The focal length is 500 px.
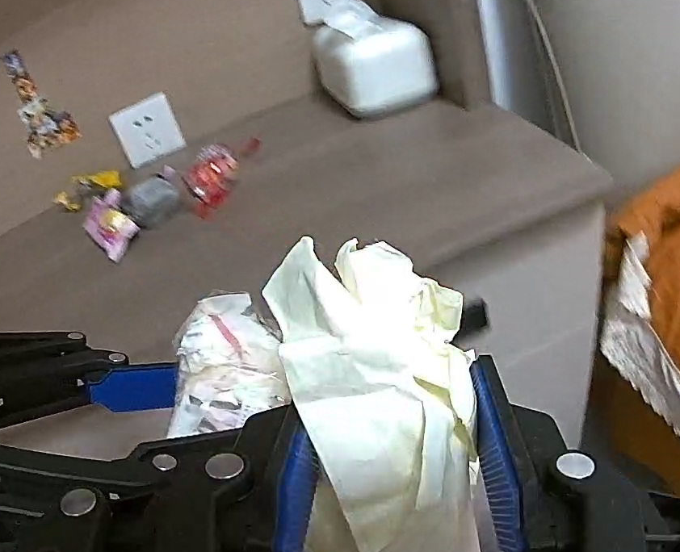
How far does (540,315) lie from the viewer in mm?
430

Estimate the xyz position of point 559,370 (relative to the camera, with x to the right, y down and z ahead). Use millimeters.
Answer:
(236, 106, 496)

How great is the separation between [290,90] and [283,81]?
0.65 inches

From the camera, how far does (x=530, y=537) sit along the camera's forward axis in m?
0.063

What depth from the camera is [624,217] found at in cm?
56.5

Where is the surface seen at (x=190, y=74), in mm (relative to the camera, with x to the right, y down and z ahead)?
(-209, -268, 612)

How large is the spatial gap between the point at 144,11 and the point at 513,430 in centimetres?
65.7

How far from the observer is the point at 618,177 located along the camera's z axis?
0.627m

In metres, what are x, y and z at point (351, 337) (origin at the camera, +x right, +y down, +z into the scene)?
(0.002, 0.012, 0.096)

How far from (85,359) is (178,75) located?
540 millimetres

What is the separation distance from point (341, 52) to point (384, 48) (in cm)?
4.8

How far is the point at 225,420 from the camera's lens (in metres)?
0.144

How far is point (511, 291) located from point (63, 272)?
0.457 m

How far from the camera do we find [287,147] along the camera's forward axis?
54.4 centimetres

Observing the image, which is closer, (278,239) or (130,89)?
(278,239)

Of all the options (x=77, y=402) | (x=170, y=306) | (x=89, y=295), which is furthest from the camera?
(x=89, y=295)

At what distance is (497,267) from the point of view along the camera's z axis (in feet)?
1.230

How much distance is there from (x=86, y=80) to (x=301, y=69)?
0.996 ft

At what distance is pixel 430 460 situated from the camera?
0.306ft

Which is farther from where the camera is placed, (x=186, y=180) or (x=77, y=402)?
(x=186, y=180)

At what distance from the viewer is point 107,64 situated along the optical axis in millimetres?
569

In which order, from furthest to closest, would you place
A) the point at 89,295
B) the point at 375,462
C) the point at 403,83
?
1. the point at 403,83
2. the point at 89,295
3. the point at 375,462

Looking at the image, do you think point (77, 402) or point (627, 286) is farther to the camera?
point (627, 286)
